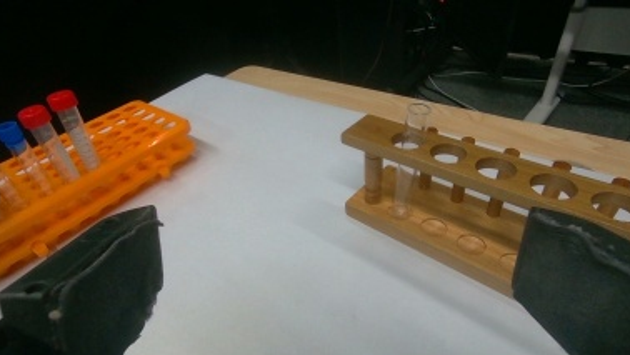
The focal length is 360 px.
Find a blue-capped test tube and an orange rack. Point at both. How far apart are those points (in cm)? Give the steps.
Blue-capped test tube: at (9, 132), depth ~ 28.5 cm
Orange rack: at (142, 140), depth ~ 38.6 cm
Difference in the image plane ~ 6.3 cm
Depth difference = 38.6 - 28.5 = 10.1 cm
Distance = sqrt(difference in the image plane**2 + depth difference**2) = sqrt(6.3**2 + 10.1**2) = 11.9 cm
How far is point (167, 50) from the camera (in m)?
1.205
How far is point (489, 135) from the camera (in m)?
0.421
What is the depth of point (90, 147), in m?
0.340
